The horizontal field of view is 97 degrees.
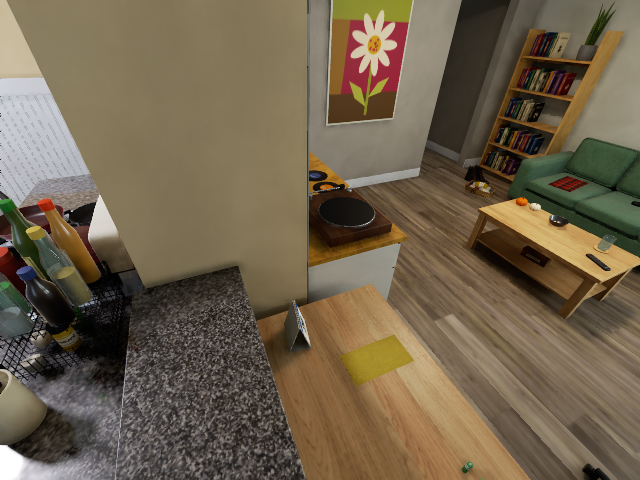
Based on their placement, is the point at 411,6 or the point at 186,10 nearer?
the point at 186,10

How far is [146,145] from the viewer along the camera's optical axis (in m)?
0.706

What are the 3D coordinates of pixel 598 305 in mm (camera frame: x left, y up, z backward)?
(-2214, -521, -2267)

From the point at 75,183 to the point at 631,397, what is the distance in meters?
3.557

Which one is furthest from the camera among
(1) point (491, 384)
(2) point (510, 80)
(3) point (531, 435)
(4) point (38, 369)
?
(2) point (510, 80)

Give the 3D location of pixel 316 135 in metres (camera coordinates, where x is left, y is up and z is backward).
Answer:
(0.039, 1.167, -3.186)

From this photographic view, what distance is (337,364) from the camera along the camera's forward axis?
100.5 centimetres

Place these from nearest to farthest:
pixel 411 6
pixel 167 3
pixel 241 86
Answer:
pixel 167 3, pixel 241 86, pixel 411 6

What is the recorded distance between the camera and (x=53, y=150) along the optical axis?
231.8 cm

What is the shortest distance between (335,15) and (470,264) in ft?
8.456

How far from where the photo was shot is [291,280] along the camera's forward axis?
1190mm

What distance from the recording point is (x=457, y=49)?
424.6cm

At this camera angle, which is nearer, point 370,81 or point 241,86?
point 241,86

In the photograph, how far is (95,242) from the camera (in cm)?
88.6

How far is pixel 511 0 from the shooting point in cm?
335.6

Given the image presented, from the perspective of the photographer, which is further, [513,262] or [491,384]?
[513,262]

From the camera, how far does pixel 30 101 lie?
6.910 feet

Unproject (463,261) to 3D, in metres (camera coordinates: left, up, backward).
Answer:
(-1.335, -0.200, -2.654)

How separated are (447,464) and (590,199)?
10.592 feet

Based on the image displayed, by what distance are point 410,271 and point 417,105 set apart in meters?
2.205

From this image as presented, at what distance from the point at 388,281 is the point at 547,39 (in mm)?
3826

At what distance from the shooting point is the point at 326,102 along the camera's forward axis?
3005 millimetres

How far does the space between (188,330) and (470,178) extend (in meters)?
4.236
